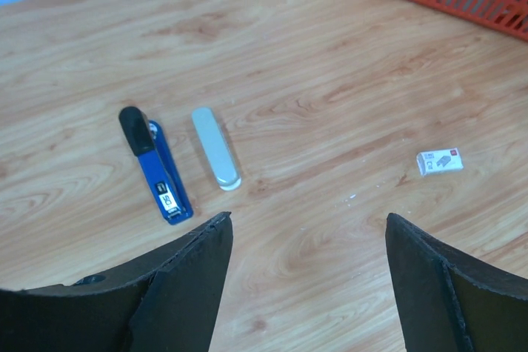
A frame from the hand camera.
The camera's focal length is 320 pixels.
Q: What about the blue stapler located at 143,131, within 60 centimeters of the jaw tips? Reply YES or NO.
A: YES
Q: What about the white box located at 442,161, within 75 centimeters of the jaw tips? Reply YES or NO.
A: YES
